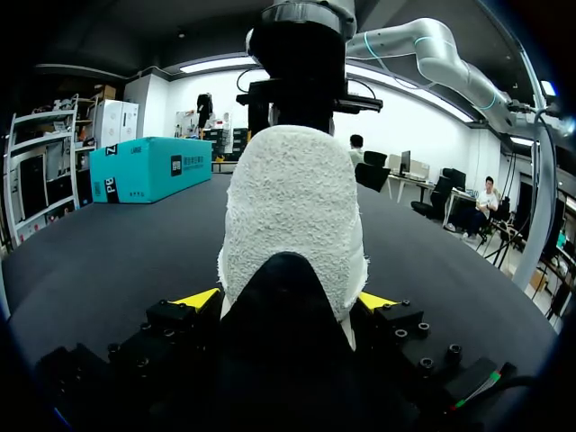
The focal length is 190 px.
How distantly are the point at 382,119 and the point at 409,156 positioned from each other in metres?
0.885

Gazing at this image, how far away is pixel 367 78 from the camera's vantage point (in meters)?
2.402

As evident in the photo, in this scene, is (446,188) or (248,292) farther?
(446,188)

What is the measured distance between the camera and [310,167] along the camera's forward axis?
74 millimetres

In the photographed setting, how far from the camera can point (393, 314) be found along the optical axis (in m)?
0.063

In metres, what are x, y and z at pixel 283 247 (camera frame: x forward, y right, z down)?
(0.075, -0.001, 0.010)

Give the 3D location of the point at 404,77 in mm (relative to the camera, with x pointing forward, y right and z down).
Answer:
(2045, 2008, -2426)

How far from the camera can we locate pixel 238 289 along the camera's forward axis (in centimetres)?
7.7

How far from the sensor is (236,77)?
2.603 m

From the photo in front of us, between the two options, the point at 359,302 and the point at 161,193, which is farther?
the point at 161,193

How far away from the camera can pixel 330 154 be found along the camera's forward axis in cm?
7.4

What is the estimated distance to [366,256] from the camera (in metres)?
0.217

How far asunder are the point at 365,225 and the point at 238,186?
0.989ft

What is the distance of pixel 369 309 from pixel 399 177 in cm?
319.1

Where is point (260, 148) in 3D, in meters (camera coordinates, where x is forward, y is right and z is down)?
(0.074, -0.010, -0.030)

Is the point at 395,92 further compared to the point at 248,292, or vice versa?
the point at 395,92

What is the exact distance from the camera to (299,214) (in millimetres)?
75

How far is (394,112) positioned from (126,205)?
391.1 cm

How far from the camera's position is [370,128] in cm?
283.1

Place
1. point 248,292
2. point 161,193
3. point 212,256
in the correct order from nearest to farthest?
point 248,292 → point 212,256 → point 161,193

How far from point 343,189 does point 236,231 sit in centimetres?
4.8

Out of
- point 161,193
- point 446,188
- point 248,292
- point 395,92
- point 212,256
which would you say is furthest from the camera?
point 395,92

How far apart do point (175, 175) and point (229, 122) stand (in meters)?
2.892
